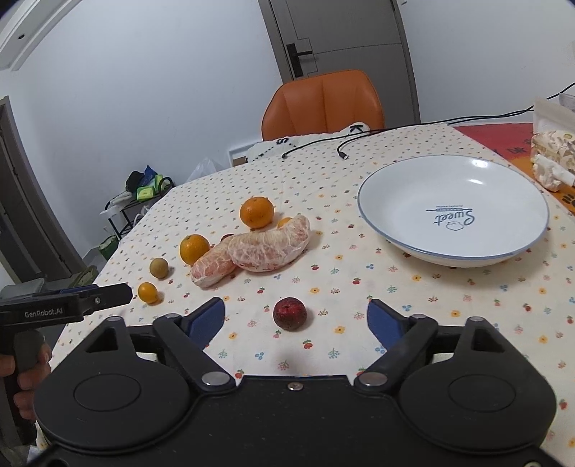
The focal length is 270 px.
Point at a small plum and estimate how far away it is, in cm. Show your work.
Position in the image: (289, 312)
Opposite edges: (272, 314), (307, 314)
Size in the image = 307 - 272 = 35 px
True size ≈ 2.7 cm
Depth = focal length × true size / size in the image = 270 × 2.7 / 35 = 20.8 cm
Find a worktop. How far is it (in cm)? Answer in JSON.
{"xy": [413, 287], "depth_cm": 20.5}
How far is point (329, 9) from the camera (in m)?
1.238
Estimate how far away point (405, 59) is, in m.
1.414
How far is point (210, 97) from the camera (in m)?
1.589
